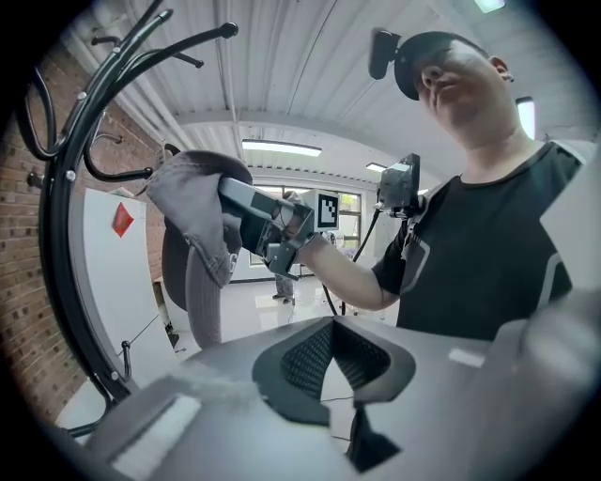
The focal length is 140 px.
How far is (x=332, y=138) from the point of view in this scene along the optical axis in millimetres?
1740

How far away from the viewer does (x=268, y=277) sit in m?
3.757

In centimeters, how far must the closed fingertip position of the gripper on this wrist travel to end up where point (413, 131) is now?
271.6

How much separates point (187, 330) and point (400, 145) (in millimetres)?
4334

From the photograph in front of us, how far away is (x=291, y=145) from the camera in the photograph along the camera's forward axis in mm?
1716

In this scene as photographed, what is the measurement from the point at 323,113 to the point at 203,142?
76.80 inches

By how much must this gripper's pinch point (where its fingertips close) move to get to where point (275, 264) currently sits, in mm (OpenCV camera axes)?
(-51, -21, 105)

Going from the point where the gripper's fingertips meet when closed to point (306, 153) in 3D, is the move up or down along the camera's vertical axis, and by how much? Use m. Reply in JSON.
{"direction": "up", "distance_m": 1.404}

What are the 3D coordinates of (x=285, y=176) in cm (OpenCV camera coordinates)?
(-41.7, -161.9, 320.5)

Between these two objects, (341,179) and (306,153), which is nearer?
(306,153)

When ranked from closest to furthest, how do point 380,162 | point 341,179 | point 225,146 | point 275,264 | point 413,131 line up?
point 275,264
point 413,131
point 225,146
point 380,162
point 341,179

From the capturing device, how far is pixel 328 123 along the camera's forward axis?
1612 mm

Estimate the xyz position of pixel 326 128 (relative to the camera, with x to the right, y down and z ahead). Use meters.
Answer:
(0.314, -1.577, 1.615)

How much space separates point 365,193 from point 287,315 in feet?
12.537

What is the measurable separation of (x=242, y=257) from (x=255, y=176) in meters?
2.065

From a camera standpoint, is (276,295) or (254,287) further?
(254,287)

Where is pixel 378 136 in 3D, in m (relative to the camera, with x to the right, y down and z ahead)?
(1.185, -1.679, 1.764)

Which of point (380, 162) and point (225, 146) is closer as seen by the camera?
point (225, 146)

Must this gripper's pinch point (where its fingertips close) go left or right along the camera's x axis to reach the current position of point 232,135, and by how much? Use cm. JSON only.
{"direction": "left", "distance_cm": 112.2}

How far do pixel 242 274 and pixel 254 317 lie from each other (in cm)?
183.7

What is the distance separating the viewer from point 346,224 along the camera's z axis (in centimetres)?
404.9

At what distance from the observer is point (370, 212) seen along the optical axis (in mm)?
4007

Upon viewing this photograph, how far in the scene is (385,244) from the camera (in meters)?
3.970

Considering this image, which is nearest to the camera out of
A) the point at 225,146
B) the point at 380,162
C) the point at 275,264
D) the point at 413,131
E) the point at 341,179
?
the point at 275,264

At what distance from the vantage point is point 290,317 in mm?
1965

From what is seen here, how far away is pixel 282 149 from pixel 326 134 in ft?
2.133

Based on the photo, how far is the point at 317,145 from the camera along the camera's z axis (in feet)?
7.228
